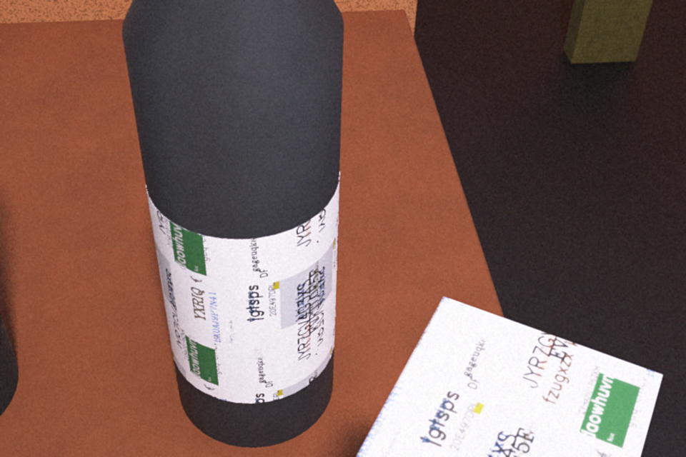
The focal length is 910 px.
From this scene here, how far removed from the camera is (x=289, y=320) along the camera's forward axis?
42.7 centimetres

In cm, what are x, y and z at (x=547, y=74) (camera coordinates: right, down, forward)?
(42.8, -32.2, 189.7)

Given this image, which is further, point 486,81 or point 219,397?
point 486,81

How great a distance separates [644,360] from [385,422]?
119.7 centimetres

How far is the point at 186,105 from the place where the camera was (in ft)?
1.113

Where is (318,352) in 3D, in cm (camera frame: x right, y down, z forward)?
(-1.3, 6.3, 46.2)

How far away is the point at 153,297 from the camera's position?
0.567 m

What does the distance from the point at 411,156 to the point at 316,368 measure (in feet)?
0.828

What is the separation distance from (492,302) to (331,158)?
22.3 cm

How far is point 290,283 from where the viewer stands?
41.0 centimetres

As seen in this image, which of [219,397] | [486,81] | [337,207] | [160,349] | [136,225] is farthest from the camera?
[486,81]

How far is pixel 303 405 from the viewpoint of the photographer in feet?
1.574

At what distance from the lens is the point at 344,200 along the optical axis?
0.639 meters

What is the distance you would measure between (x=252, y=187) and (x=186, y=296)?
8.1 cm

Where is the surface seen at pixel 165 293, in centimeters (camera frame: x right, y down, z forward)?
(-8.6, 3.1, 44.0)

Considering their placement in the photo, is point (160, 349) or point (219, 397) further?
point (160, 349)

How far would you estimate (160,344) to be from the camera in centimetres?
53.9

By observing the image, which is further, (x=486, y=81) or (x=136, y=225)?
(x=486, y=81)

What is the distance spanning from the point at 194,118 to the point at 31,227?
0.311 m

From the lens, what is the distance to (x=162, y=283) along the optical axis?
0.440m

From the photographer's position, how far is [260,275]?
0.399m

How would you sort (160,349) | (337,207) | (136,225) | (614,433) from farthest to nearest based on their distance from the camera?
(136,225)
(160,349)
(337,207)
(614,433)

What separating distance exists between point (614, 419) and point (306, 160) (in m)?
0.175
